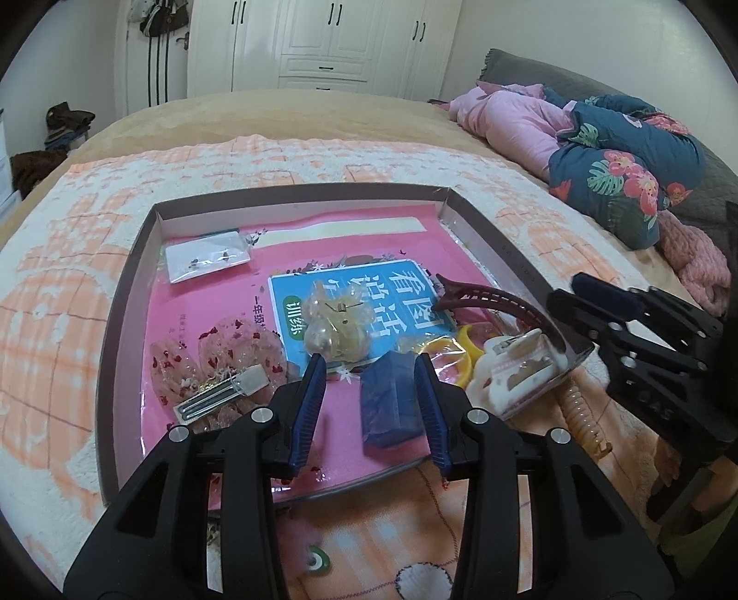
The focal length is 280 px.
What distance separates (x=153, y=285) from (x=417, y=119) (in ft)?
3.20

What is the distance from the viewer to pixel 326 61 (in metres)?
1.80

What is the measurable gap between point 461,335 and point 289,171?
0.29 metres

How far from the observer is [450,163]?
0.49 metres

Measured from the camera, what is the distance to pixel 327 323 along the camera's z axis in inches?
5.77

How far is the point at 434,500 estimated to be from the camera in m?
0.11

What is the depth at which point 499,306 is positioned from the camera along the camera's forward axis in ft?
0.59

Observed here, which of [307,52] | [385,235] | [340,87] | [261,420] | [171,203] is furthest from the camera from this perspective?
[340,87]

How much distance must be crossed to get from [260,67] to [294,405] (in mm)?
2606

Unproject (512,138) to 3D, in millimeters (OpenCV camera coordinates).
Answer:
(422, -457, 667)

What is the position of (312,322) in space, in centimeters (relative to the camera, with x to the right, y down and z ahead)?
(-3.0, 1.5, 14.8)

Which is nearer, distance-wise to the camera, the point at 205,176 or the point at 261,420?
the point at 261,420

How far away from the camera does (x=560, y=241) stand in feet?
1.14

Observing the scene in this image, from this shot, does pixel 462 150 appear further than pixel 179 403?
Yes

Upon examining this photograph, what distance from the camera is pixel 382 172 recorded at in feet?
1.19

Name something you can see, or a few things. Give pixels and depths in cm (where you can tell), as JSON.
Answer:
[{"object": "sequined snap clip", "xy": [217, 369], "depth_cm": 11.3}, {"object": "white bow clip", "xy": [512, 369], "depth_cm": 13.9}, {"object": "floral quilt", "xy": [618, 171]}, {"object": "blue title panel", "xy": [400, 308], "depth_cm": 19.9}, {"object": "blue glittery comb", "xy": [392, 406], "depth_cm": 11.4}, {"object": "shallow cardboard box lid", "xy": [127, 286], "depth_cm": 13.1}]

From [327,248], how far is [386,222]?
0.246ft

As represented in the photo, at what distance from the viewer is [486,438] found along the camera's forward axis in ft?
0.21
